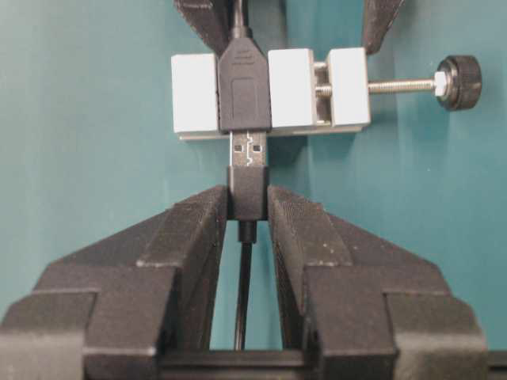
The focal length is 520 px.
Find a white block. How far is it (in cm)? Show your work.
Position in the image: (194, 70)
Opposite edges: (193, 55), (196, 133)
Apparent span = √((196 - 193)² + (133 - 55)²) = 78 px
Actual span ≈ 2.4 cm
Distance = focal length · actual span / apparent span = 520 · 2.4 / 78 = 16.0 cm
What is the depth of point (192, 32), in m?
0.19
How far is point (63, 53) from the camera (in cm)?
18.8
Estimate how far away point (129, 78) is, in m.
0.19
